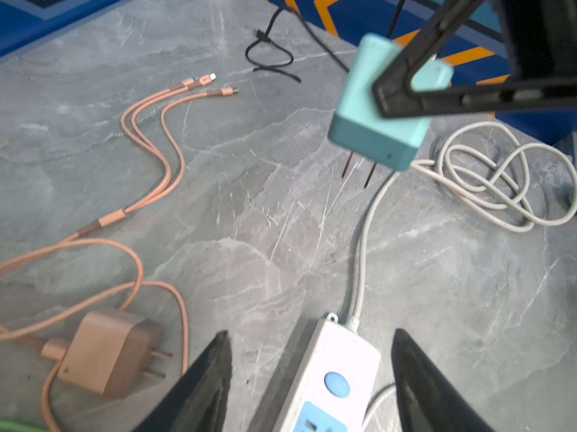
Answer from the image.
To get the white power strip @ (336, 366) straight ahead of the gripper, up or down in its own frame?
Move down.

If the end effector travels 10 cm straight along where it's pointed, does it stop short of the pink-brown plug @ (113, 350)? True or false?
False

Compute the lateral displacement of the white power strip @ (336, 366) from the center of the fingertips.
It comes to 0.7 in to the right.

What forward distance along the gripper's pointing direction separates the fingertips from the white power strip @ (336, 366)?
Roughly 2.2 in.

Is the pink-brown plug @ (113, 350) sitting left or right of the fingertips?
I'd say left.

